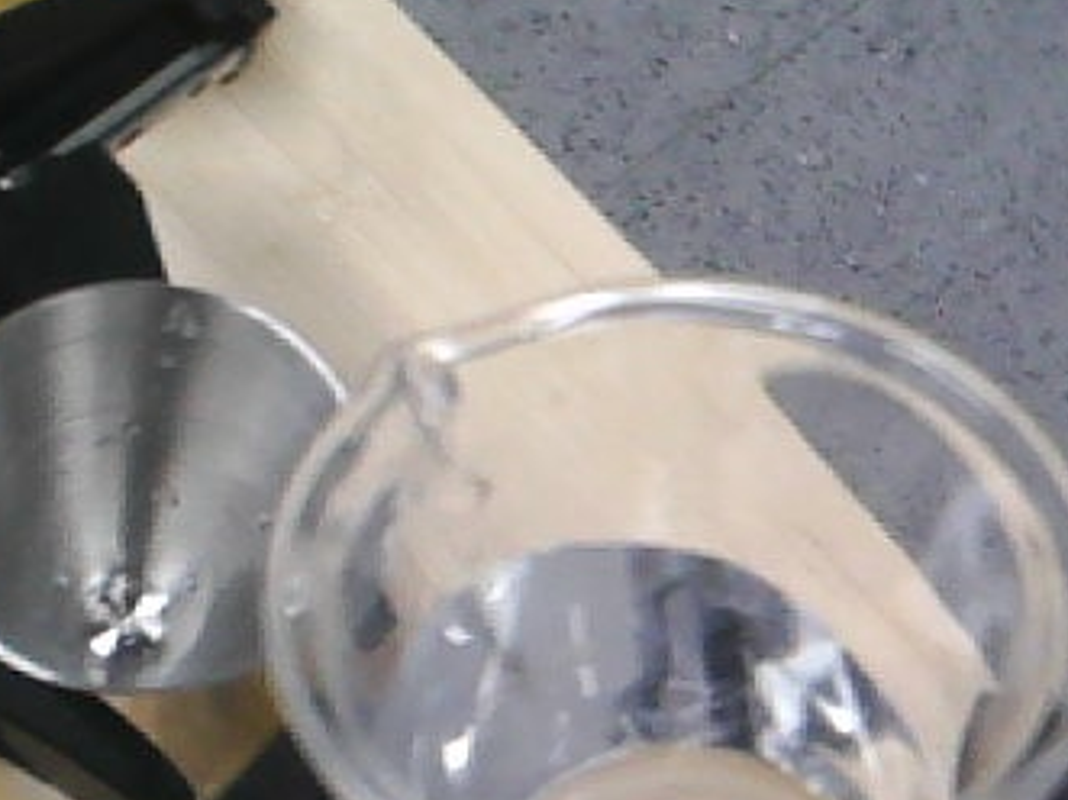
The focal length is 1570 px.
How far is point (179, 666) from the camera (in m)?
0.16
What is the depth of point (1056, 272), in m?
0.43
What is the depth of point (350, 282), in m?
0.33
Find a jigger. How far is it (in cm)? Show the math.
Pixel: (108, 446)
Endpoints: (47, 678), (166, 286)
Size in pixels = √((166 - 47)² + (678 - 286)²) = 410 px
Real size ≈ 4.3 cm
Depth = focal length × real size / size in pixels = 1570 × 4.3 / 410 = 16.5 cm
